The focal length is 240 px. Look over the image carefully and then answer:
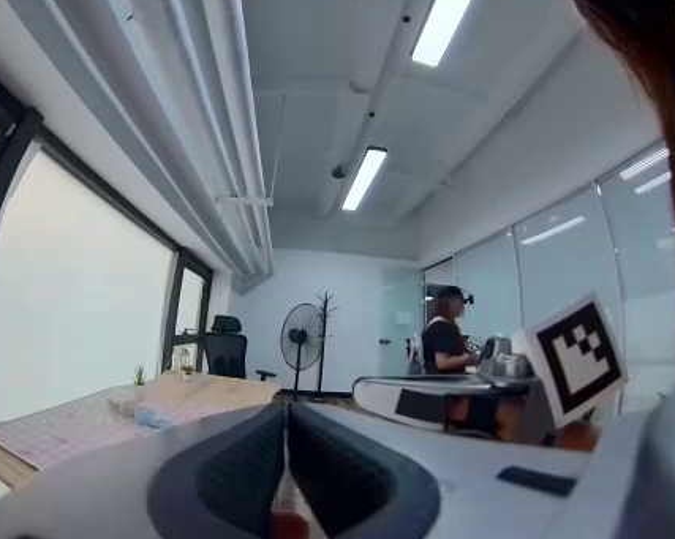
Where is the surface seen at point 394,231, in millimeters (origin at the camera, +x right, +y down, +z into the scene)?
(1130, -748, 4780)

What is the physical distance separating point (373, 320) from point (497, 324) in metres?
1.989

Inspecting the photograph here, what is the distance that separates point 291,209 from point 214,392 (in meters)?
3.839

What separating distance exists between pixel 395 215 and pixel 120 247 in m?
4.477

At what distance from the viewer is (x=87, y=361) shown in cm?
81.5

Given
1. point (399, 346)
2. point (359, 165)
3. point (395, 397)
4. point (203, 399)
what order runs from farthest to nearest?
point (399, 346)
point (359, 165)
point (203, 399)
point (395, 397)

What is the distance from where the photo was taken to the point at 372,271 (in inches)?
174.97

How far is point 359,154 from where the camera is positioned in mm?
2976

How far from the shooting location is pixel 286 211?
4.378 meters

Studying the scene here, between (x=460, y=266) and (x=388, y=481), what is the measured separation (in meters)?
4.008

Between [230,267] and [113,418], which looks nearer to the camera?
[113,418]

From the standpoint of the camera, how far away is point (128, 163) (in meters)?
0.794

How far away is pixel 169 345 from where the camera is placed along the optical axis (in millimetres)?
1744

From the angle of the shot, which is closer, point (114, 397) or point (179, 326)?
point (114, 397)

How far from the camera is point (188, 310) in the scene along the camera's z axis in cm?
229.3

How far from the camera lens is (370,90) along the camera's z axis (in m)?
2.051

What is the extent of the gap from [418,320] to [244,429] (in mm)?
4661

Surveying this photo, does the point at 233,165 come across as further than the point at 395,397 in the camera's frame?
Yes

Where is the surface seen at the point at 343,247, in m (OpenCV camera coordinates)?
(0.121, -0.408, 4.439)

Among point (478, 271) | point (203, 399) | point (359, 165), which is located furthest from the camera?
point (478, 271)

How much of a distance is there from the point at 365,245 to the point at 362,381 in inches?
174.74

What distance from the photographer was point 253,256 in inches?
123.16

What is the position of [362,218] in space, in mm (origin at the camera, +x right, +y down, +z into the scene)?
(502, -981, 4680)
